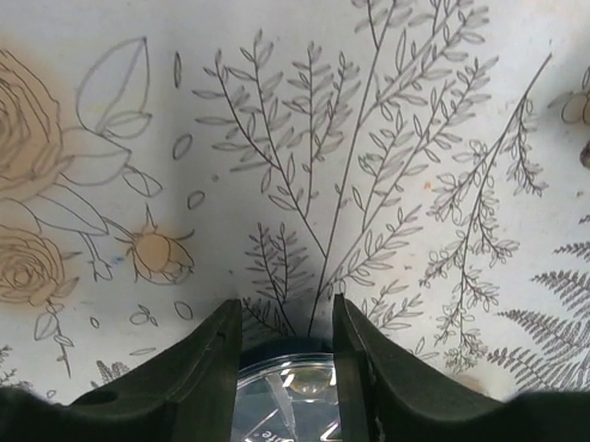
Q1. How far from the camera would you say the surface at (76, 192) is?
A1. 0.121 meters from the camera.

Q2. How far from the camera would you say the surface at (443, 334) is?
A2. 0.175 meters from the camera.

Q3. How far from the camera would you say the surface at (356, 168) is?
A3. 0.132 meters from the camera.

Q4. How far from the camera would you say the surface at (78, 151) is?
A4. 0.116 meters from the camera.

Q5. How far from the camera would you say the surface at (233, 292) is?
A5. 0.147 meters from the camera.

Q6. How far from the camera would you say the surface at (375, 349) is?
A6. 0.096 meters from the camera.

